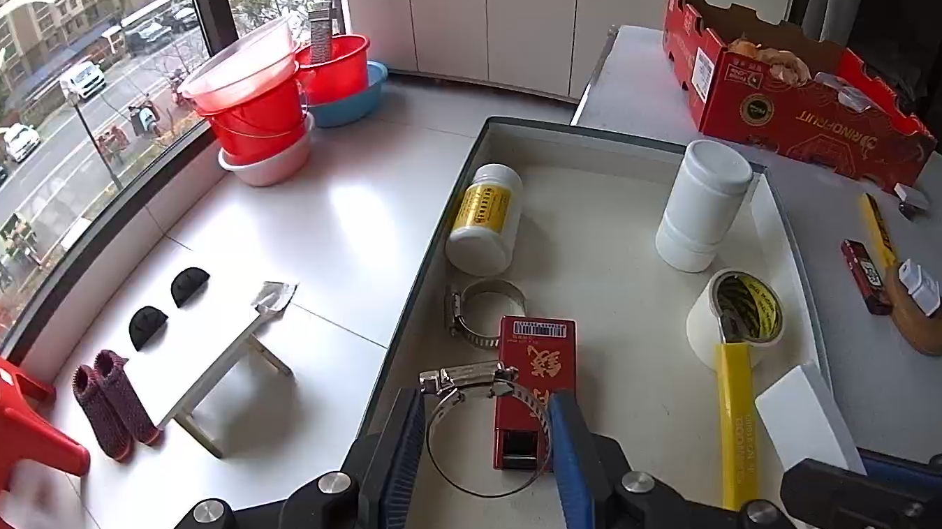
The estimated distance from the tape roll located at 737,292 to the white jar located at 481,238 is 0.140 m.
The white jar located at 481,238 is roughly 0.032 m across.
